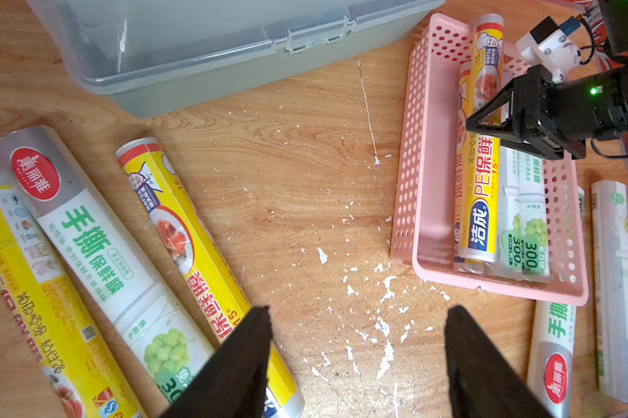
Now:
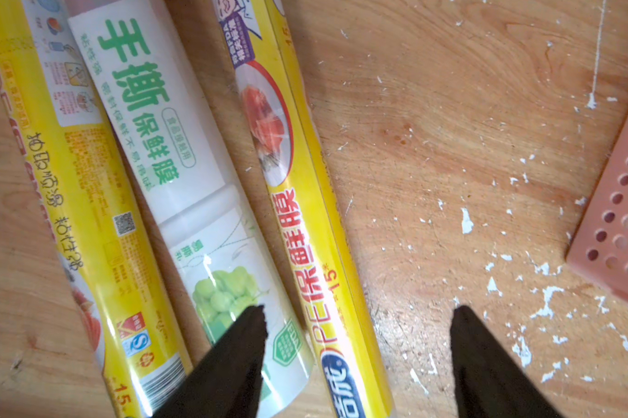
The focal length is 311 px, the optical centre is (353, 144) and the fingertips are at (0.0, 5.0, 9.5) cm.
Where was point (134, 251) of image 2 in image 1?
[97, 349]
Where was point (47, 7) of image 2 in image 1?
[20, 215]
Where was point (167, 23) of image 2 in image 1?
[102, 201]
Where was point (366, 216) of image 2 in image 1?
[256, 275]
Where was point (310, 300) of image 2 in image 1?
[223, 335]
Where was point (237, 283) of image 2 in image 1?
[172, 338]
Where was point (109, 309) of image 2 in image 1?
[86, 391]
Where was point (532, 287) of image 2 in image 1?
[376, 282]
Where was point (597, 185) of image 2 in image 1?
[394, 206]
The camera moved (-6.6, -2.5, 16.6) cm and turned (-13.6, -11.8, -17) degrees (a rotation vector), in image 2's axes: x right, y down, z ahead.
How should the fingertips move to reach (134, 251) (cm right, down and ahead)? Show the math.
In image 1: (97, 349)
Lens distortion: small, but non-square pixels can throw off triangulation
Depth ≈ 18.0 cm
Right of the camera ≈ -12.7 cm
Down from the camera ≈ 5.8 cm
Offset = (right, down, depth) − fingertips = (-12.7, 5.8, 18.0) − (0.0, 5.0, 9.5) = (-12.7, 0.8, 8.5) cm
If I closed now, would that point be between the fingertips? no
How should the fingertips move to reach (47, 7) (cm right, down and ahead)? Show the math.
In image 1: (20, 215)
Lens distortion: small
Without the rotation = (20, 215) rotated by (13.6, 11.8, 17) degrees = (136, 60)
Parallax in x = 136 − 47 = 89 px
Pixels from centre = 136 − 353 = -217 px
Depth = (focal length × move right − pixels from centre × move ahead) ÷ parallax = (311 × (-6.6) − (-217) × 16.6) ÷ 89 = (-2052.6 − (-3602.2)) ÷ 89 = 1549.6 ÷ 89 = 17.4 cm
Right of the camera ≈ -17.2 cm
Down from the camera ≈ -7.2 cm
Offset = (right, down, depth) − fingertips = (-17.2, -7.2, 17.4) − (0.0, 5.0, 9.5) = (-17.2, -12.2, 7.9) cm
If I closed now, would that point be between the fingertips? no
